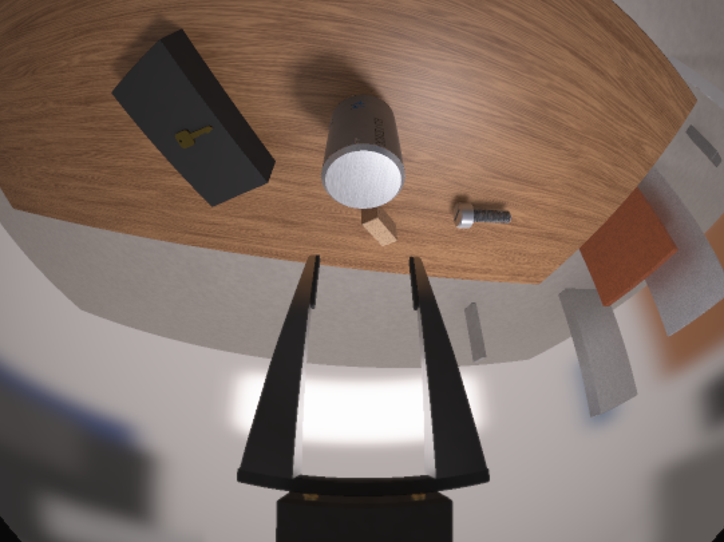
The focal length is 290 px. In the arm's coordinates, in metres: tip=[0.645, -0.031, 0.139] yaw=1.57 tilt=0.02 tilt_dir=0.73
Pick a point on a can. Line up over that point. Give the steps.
Can: pixel (363, 154)
Going straight down, the gripper lands at: (363, 85)
Offset right in the image ≈ 0.000 m
Offset up in the image ≈ -0.017 m
Image right, in the arm's axes = (cos(yaw), sin(yaw)) = (cos(1.57), sin(1.57)) = (0.001, 1.000)
Image up, in the arm's axes = (-sin(yaw), cos(yaw)) = (-1.000, 0.001)
Move = offset right × image right + offset up × image up = 0.000 × (0.001, 1.000) + (-0.017) × (-1.000, 0.001) = (0.017, 0.000) m
New position = tip + move = (0.645, -0.031) + (0.017, 0.000) = (0.662, -0.031) m
Distance to move = √(0.017² + 0.000²) = 0.017 m
Already lined up (within 0.02 m)? 0.017 < 0.02, so yes
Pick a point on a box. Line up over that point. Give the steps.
Box: pixel (193, 105)
Going straight down, the gripper lands at: (363, 85)
Offset right in the image ≈ -0.176 m
Offset up in the image ≈ 0.009 m, ignoring height (the point only appears below the landing spot because of the viewpoint)
Image right, in the arm's axes = (cos(yaw), sin(yaw)) = (cos(1.57), sin(1.57)) = (0.001, 1.000)
Image up, in the arm's axes = (-sin(yaw), cos(yaw)) = (-1.000, 0.001)
Move = offset right × image right + offset up × image up = -0.176 × (0.001, 1.000) + 0.009 × (-1.000, 0.001) = (-0.009, -0.176) m
New position = tip + move = (0.645, -0.031) + (-0.009, -0.176) = (0.636, -0.207) m
Distance to move = √((-0.009)² + (-0.176)²) = 0.176 m
Already lined up (within 0.02 m)? 0.176 ≥ 0.02, so no
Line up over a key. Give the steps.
Key: pixel (189, 137)
Going straight down, the gripper lands at: (363, 85)
Offset right in the image ≈ -0.193 m
Offset up in the image ≈ -0.028 m
Image right, in the arm's axes = (cos(yaw), sin(yaw)) = (cos(1.57), sin(1.57)) = (0.001, 1.000)
Image up, in the arm's axes = (-sin(yaw), cos(yaw)) = (-1.000, 0.001)
Move = offset right × image right + offset up × image up = -0.193 × (0.001, 1.000) + (-0.028) × (-1.000, 0.001) = (0.028, -0.193) m
New position = tip + move = (0.645, -0.031) + (0.028, -0.193) = (0.673, -0.224) m
Distance to move = √(0.028² + (-0.193)²) = 0.195 m
Already lined up (within 0.02 m)? 0.195 ≥ 0.02, so no
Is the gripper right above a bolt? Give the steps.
Bolt: pixel (469, 216)
Going straight down, the gripper lands at: (363, 85)
Offset right in the image ≈ 0.155 m
Offset up in the image ≈ -0.168 m
Image right, in the arm's axes = (cos(yaw), sin(yaw)) = (cos(1.57), sin(1.57)) = (0.001, 1.000)
Image up, in the arm's axes = (-sin(yaw), cos(yaw)) = (-1.000, 0.001)
Move = offset right × image right + offset up × image up = 0.155 × (0.001, 1.000) + (-0.168) × (-1.000, 0.001) = (0.168, 0.155) m
New position = tip + move = (0.645, -0.031) + (0.168, 0.155) = (0.813, 0.124) m
Distance to move = √(0.168² + 0.155²) = 0.229 m
Lined up (within 0.02 m)? 0.229 ≥ 0.02, so no
